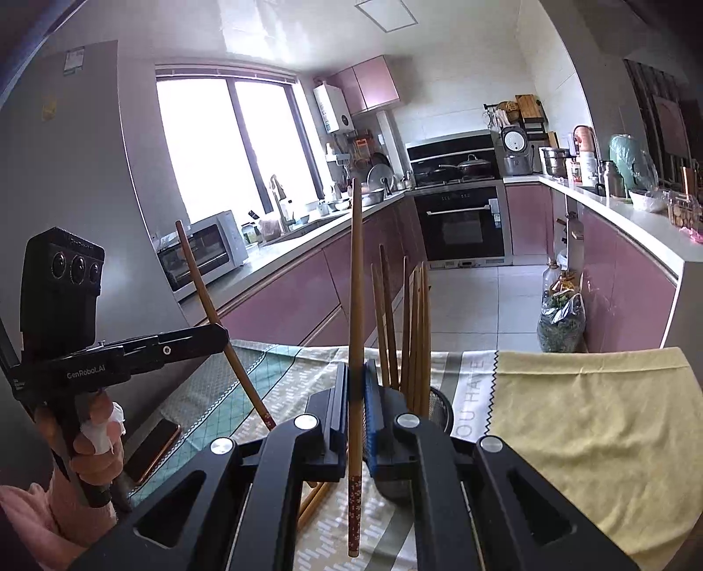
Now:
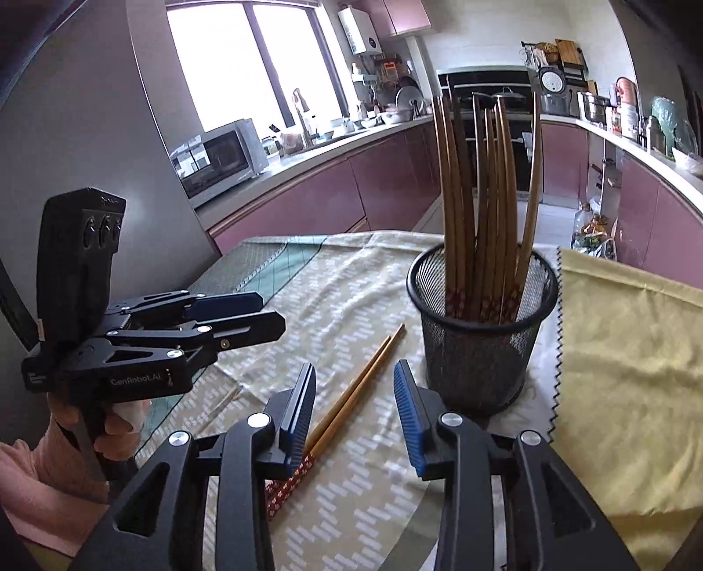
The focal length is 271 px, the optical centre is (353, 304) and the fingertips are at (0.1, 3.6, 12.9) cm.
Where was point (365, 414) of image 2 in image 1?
[329, 503]
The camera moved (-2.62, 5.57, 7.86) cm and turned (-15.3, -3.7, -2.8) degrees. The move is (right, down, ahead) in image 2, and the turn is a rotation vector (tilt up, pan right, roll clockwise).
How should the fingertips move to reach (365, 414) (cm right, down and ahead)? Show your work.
In image 1: (329, 503)
Lens distortion: too large to triangulate
Depth by eye ≈ 19.8 cm
Right of the camera ≈ 0.9 cm
Down from the camera ≈ 8.6 cm
From the fingertips = (right, down, depth) − fingertips = (0.9, 8.6, 19.8) − (0.1, 3.6, 12.9) = (0.8, 5.0, 6.9) cm
Would closing now pinch that exact spot? no
